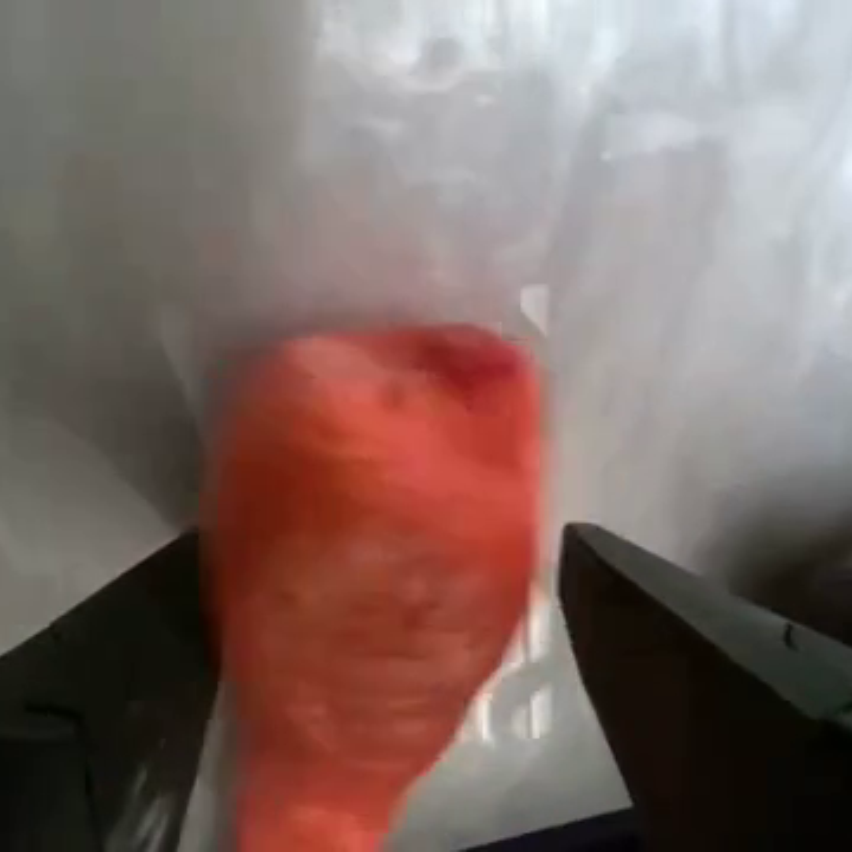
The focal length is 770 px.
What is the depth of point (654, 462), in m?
0.12
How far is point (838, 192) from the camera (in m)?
0.10
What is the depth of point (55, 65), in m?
0.07
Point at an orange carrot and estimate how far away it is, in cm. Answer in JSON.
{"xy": [370, 590], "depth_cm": 8.3}
